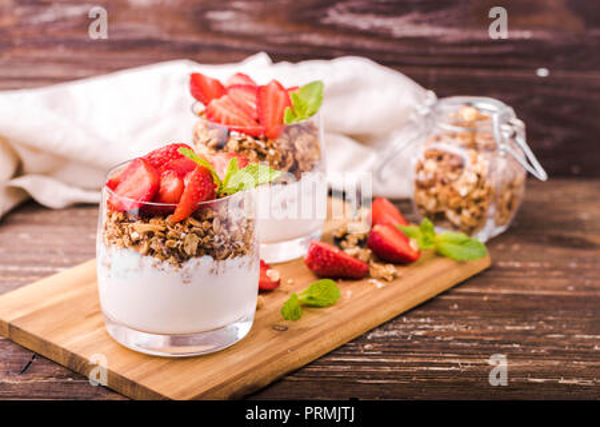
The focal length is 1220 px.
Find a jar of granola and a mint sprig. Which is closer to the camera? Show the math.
Jar of granola: at (468, 164), depth ≈ 80.4 cm
Mint sprig: at (235, 174), depth ≈ 62.5 cm
Compare the depths: 62.5 < 80.4
Closer to the camera: mint sprig
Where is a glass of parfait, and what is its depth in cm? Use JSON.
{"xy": [176, 259], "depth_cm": 60.6}
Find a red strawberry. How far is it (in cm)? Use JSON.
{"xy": [334, 262], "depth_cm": 73.0}
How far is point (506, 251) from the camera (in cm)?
81.0
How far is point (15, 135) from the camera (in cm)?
86.8
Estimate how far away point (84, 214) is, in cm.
87.7
